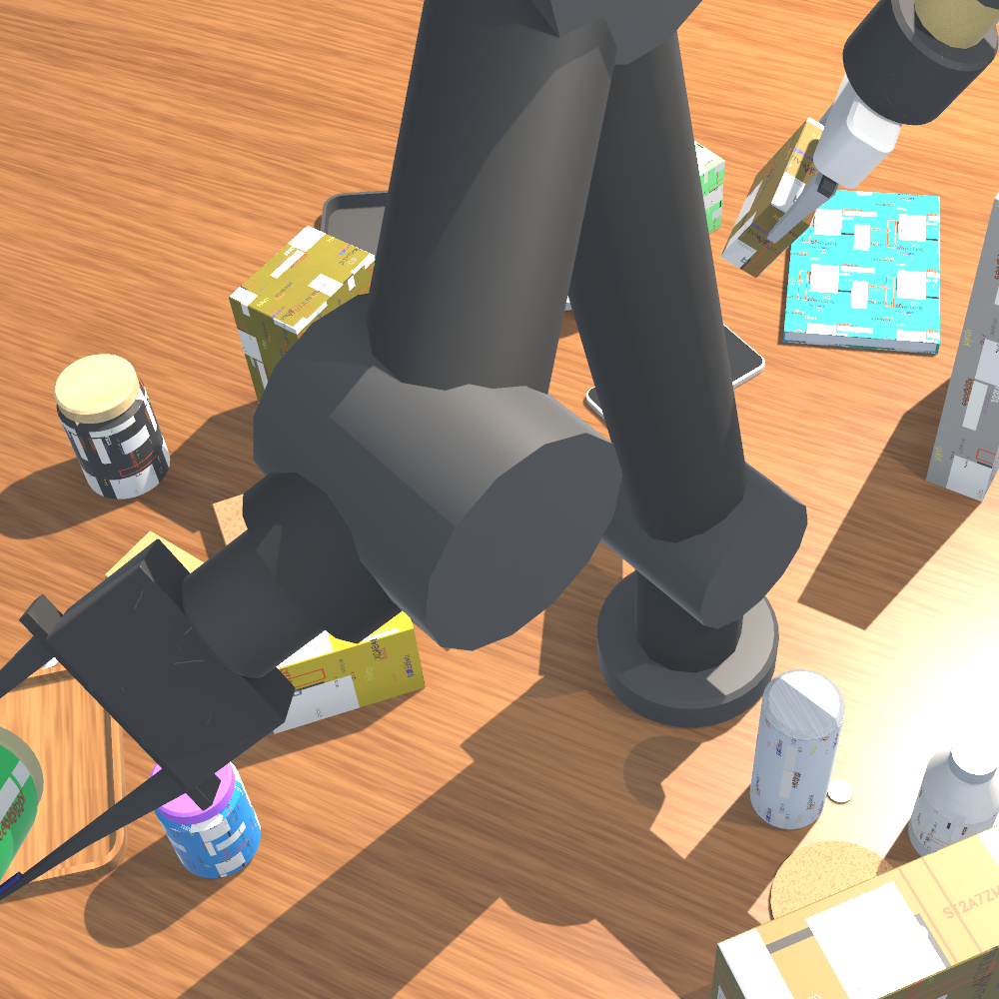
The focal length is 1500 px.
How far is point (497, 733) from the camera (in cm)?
112.2
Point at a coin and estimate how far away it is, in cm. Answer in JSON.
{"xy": [840, 791], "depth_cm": 107.1}
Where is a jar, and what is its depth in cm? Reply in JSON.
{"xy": [111, 426], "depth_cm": 121.6}
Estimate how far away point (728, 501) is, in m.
0.949
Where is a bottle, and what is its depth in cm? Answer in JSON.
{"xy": [956, 794], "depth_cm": 96.9}
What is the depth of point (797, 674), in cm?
98.1
